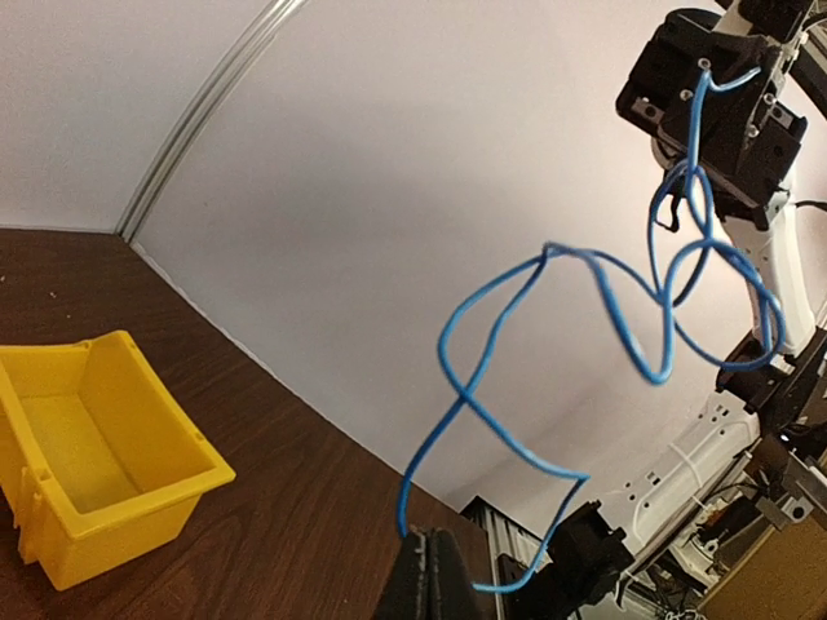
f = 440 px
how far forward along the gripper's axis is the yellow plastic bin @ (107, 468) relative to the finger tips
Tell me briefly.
About 0.112 m, forward only.
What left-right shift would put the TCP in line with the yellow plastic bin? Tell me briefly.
Something like 0.227 m left.
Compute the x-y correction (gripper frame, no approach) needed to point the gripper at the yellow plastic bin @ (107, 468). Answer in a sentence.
Go 0.227 m left and 0.106 m down.
